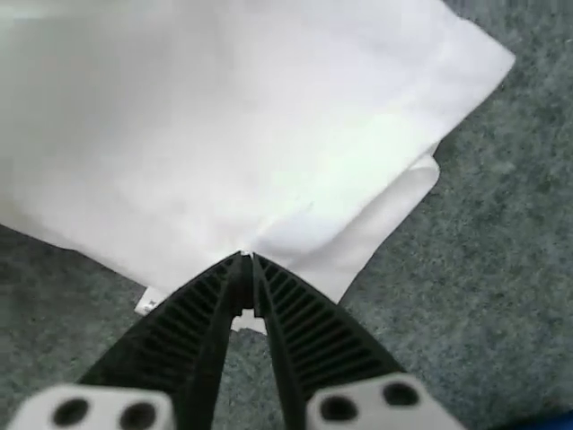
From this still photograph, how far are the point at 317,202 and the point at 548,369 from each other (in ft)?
0.470

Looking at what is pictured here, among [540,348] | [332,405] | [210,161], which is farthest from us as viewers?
[540,348]

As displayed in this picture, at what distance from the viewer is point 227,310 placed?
112 mm

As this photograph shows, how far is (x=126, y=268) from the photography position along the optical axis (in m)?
0.168

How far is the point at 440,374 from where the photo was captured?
193mm

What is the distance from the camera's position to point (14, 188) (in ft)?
0.511

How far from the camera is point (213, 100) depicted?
0.151m

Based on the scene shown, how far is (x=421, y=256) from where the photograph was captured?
17.5cm

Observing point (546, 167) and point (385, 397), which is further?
point (546, 167)

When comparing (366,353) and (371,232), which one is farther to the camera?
(371,232)

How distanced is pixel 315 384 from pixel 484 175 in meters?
0.123

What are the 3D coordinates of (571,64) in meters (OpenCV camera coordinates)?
(0.110, -0.058, 0.158)

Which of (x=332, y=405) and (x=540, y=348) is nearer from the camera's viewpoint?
(x=332, y=405)

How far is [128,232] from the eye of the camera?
0.535 ft

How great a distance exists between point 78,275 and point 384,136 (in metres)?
0.135

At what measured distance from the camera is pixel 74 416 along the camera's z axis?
7.2cm

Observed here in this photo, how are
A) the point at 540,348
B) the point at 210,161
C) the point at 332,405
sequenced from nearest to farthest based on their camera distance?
the point at 332,405 < the point at 210,161 < the point at 540,348

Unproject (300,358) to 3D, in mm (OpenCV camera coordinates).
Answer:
(3, 31, 89)

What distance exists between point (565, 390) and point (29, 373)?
0.251 metres

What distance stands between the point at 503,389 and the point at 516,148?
0.379ft

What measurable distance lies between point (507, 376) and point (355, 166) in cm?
12.9

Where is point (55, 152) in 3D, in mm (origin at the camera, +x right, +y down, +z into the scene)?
(-87, -24, 153)

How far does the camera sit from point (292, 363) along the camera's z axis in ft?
0.288
